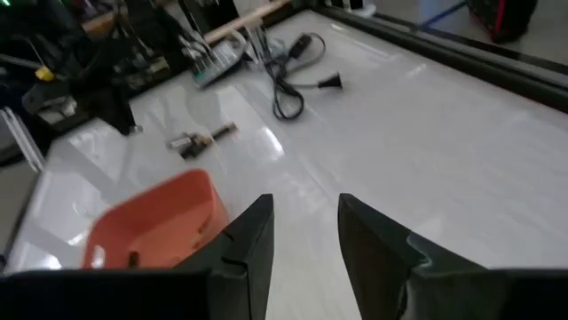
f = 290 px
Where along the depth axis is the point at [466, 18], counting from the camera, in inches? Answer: 80.9 inches, roughly.
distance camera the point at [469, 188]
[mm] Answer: Close to 284 millimeters.
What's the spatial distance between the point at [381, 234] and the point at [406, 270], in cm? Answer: Close to 1.3 centimeters.
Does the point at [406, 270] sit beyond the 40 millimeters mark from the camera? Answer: Yes
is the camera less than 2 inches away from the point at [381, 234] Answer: No
